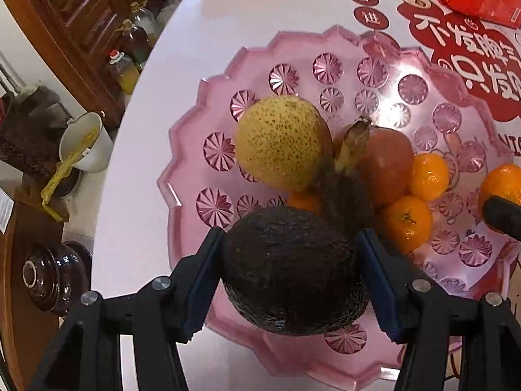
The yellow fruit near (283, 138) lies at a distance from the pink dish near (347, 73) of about 12.4 centimeters.
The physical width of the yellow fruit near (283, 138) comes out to 5.6 centimeters.
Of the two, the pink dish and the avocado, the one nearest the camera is the avocado.
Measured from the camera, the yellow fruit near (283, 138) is 14.6 centimeters away.
